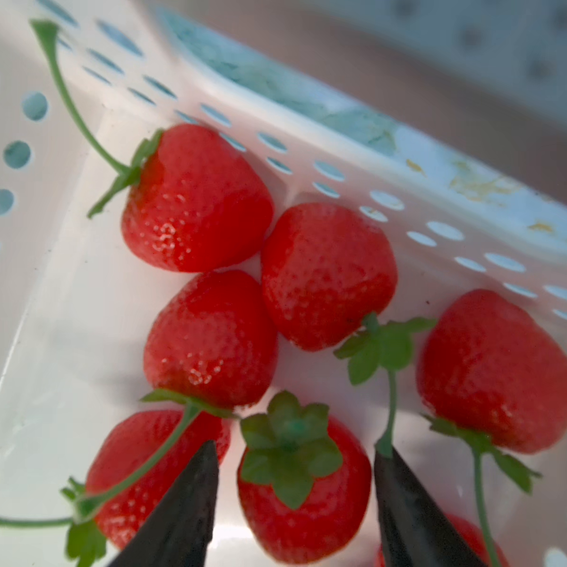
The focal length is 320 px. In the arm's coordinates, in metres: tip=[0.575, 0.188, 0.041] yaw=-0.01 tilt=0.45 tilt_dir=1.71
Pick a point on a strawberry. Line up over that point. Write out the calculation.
Strawberry: pixel (307, 510)
Going straight down, the gripper lands at: (288, 457)
Error right in the image: about 0.005 m
Error up in the image: about -0.005 m
Image right, in the arm's axes = (cos(yaw), sin(yaw)) = (cos(-0.01), sin(-0.01)) = (1.000, -0.010)
Image up, in the arm's axes = (-sin(yaw), cos(yaw)) = (0.010, 1.000)
Move = error right * image right + error up * image up = 0.005 * (1.000, -0.010) + (-0.005) * (0.010, 1.000) = (0.005, -0.005) m
Target = tip + move = (0.575, 0.188) + (0.005, -0.005) = (0.580, 0.183) m
Distance to move = sqrt(0.005^2 + (-0.005)^2) = 0.007 m
Lined up before moving (within 0.02 m)? 0.007 < 0.02, so yes
